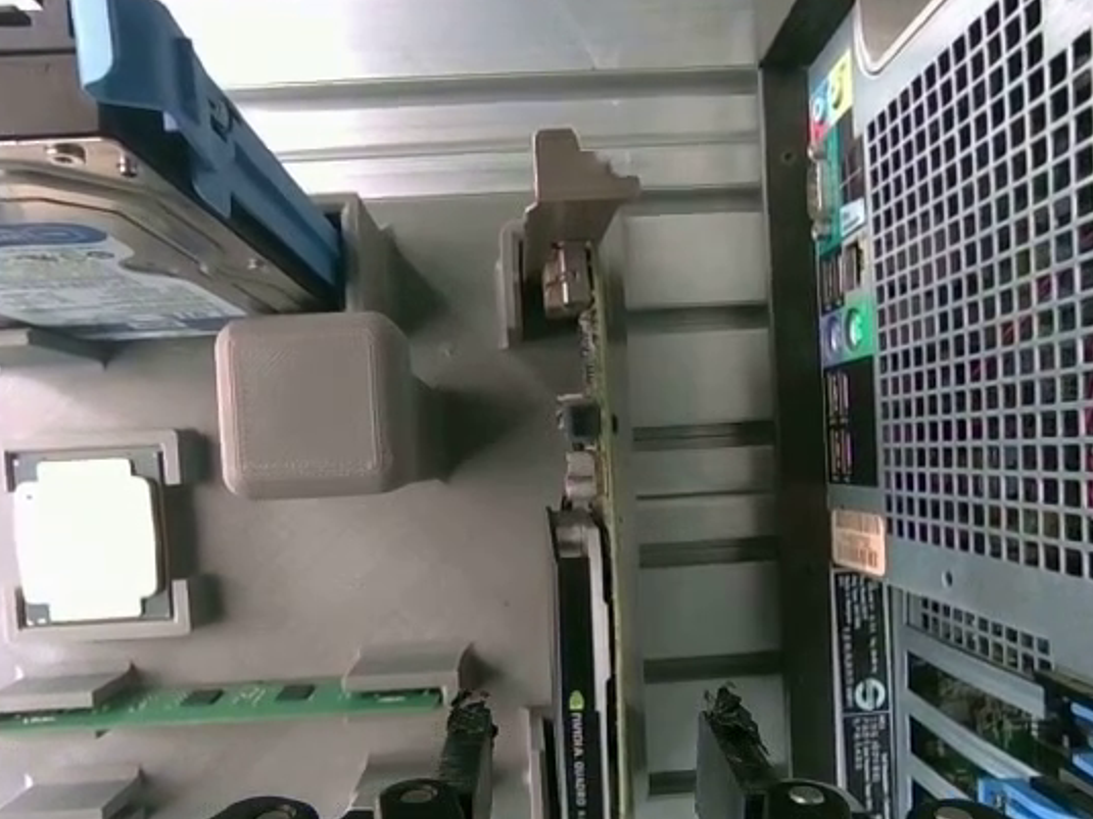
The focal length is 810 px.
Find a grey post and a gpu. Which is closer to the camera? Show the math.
Grey post: at (309, 405), depth ~ 12.5 cm
Gpu: at (589, 693), depth ~ 19.3 cm
Depths: 12.5 < 19.3
Closer: grey post
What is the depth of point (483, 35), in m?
0.27
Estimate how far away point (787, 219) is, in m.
0.25
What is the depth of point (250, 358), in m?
0.12
